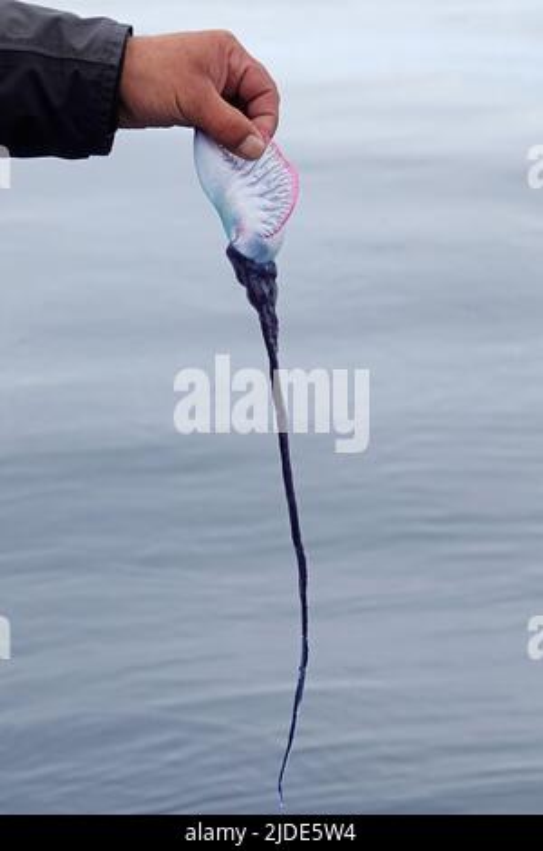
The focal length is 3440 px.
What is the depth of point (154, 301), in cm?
342.9
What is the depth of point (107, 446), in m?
3.39
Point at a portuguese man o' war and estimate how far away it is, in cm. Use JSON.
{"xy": [254, 267], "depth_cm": 264.1}
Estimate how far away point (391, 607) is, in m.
3.27
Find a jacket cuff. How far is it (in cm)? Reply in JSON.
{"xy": [107, 89], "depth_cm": 252.0}
